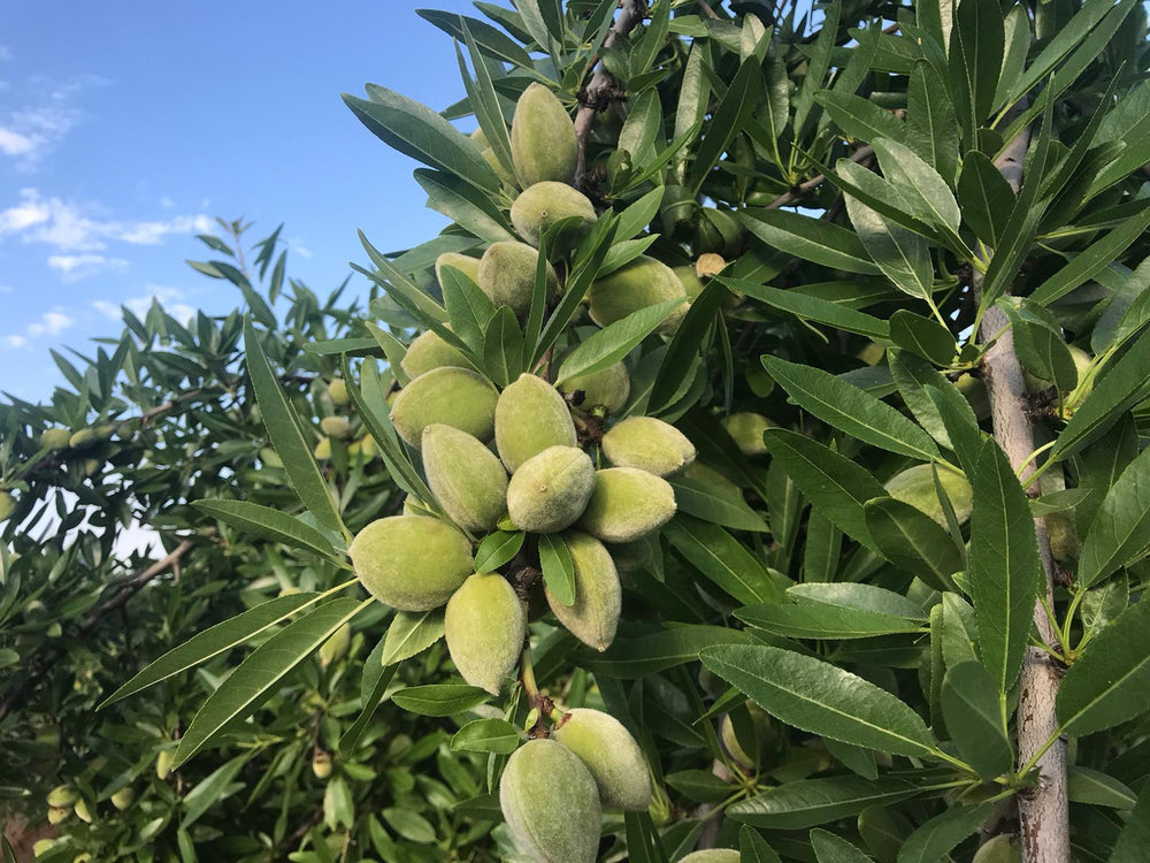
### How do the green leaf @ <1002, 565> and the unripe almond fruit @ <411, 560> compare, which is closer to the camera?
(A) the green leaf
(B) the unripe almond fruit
A

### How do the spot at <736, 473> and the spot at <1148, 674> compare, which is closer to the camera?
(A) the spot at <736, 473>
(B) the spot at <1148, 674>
B

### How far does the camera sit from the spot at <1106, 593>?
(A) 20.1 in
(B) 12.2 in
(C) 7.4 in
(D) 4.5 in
B

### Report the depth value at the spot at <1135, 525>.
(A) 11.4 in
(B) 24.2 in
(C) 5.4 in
A

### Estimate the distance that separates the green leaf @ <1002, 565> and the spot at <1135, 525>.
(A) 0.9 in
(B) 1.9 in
B

